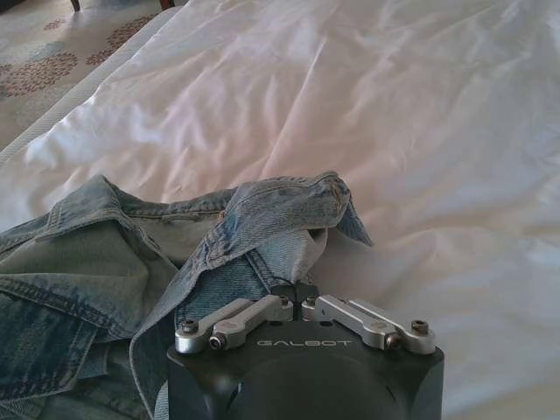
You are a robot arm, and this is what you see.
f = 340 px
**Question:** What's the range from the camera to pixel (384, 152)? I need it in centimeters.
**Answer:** About 43.1 centimeters.

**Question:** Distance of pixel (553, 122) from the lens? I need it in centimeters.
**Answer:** I'd say 41.3 centimeters.

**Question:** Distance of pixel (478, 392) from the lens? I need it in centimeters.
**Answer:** Somewhere near 25.9 centimeters.

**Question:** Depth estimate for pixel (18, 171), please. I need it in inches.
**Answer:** About 20.8 inches from the camera.

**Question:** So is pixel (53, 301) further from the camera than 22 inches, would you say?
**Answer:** No.

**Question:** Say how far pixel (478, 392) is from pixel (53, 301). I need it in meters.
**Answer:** approx 0.322 meters

